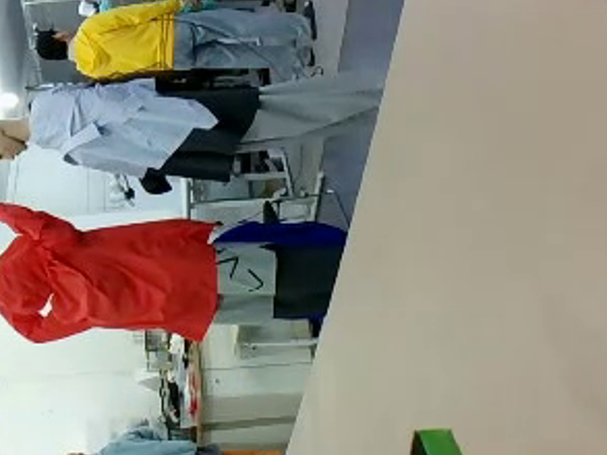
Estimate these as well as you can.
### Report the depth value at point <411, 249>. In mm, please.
~530 mm

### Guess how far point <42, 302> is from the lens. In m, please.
~2.643 m

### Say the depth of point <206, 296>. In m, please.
~2.687 m

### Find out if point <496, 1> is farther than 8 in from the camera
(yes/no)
yes

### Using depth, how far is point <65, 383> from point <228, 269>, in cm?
~314.3 cm

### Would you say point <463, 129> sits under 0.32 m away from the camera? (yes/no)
no

